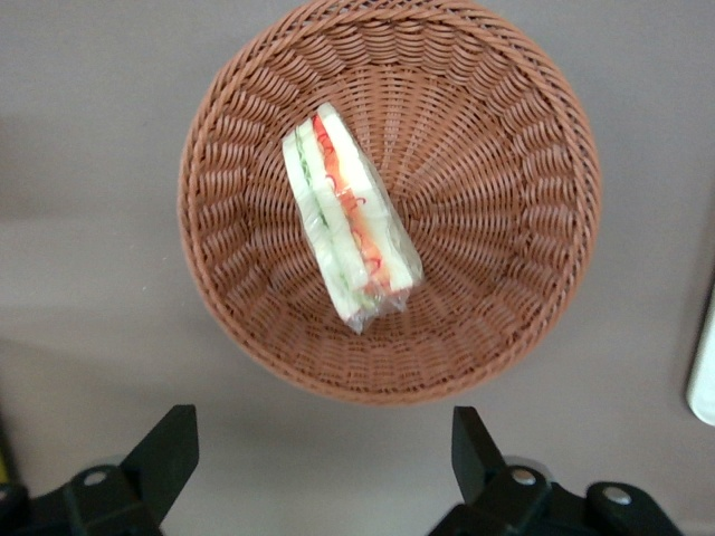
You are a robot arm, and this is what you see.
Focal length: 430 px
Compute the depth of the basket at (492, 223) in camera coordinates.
In camera coordinates, the basket at (492, 223) has a depth of 34.0 centimeters.
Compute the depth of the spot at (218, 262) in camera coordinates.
In camera coordinates, the spot at (218, 262) has a depth of 32.8 centimeters.
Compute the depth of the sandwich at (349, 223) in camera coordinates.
In camera coordinates, the sandwich at (349, 223) has a depth of 25.8 centimeters.
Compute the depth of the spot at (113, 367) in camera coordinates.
In camera coordinates, the spot at (113, 367) has a depth of 41.1 centimeters.
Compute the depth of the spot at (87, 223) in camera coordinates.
In camera coordinates, the spot at (87, 223) has a depth of 36.5 centimeters.
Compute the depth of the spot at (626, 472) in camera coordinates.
In camera coordinates, the spot at (626, 472) has a depth of 43.2 centimeters.
